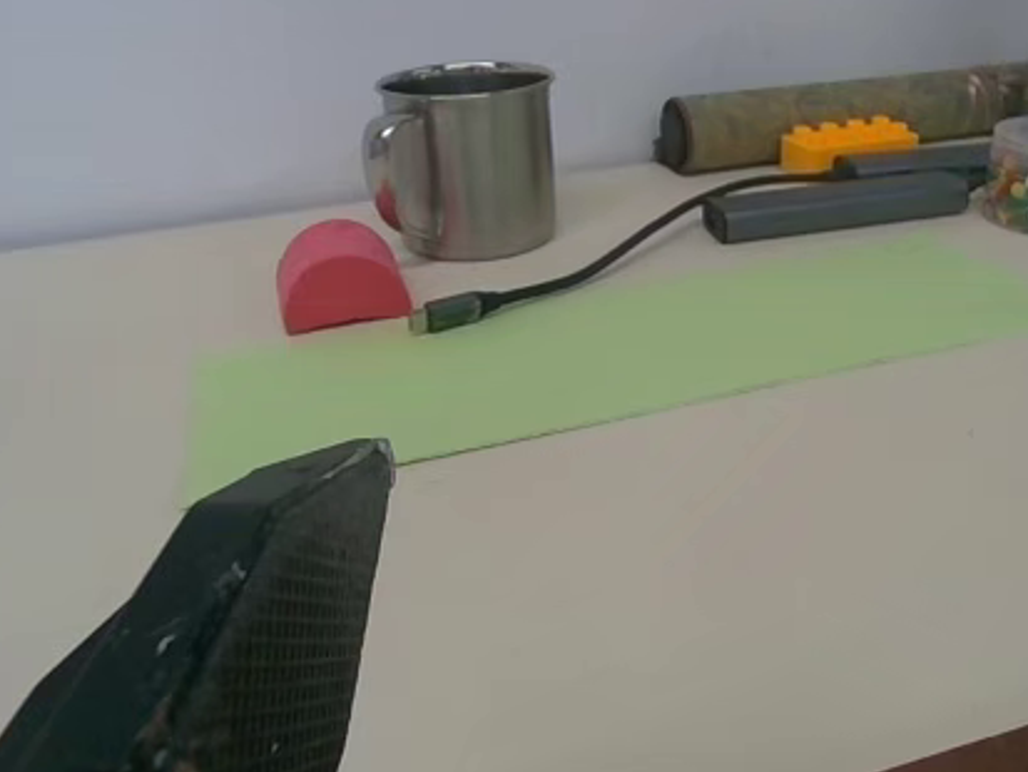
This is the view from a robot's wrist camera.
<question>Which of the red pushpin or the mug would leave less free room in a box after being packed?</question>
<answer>the mug</answer>
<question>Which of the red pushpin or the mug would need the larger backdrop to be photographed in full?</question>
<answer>the mug</answer>
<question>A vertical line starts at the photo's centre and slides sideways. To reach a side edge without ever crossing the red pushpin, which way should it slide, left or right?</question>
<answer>right</answer>
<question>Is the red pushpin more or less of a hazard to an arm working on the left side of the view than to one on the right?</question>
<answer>more</answer>
